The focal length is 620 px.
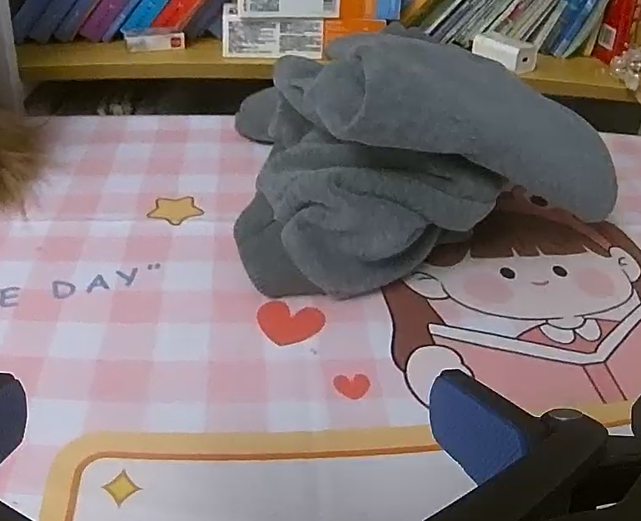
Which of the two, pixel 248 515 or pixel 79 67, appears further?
pixel 79 67

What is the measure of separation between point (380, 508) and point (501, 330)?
131 mm

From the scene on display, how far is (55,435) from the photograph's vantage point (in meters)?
0.239

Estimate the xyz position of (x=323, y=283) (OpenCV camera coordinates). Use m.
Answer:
(0.002, 0.012, 0.313)

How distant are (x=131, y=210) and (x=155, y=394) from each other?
15.9 centimetres

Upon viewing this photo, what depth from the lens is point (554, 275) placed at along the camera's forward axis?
0.365 meters

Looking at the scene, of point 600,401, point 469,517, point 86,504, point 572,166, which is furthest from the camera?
point 572,166

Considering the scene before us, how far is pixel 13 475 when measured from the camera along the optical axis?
0.219 m

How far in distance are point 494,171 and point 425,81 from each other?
0.189 feet

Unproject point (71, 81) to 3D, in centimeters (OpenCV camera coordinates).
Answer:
(-23.1, -16.8, 53.3)

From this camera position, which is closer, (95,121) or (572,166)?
(572,166)

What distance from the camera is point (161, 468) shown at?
234mm

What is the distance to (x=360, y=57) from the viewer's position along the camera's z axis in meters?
0.285

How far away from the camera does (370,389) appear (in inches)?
11.04

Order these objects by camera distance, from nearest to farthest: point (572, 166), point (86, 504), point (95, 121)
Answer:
point (86, 504)
point (572, 166)
point (95, 121)

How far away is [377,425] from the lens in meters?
0.264

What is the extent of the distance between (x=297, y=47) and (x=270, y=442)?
380 millimetres

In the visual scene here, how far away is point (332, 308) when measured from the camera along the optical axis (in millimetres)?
326

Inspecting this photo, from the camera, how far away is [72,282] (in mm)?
323

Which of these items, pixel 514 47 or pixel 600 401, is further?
pixel 514 47

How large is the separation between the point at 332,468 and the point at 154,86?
16.45 inches

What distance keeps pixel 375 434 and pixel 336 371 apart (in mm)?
40

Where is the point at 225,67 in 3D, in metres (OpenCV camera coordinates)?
(-0.080, -0.167, 0.518)
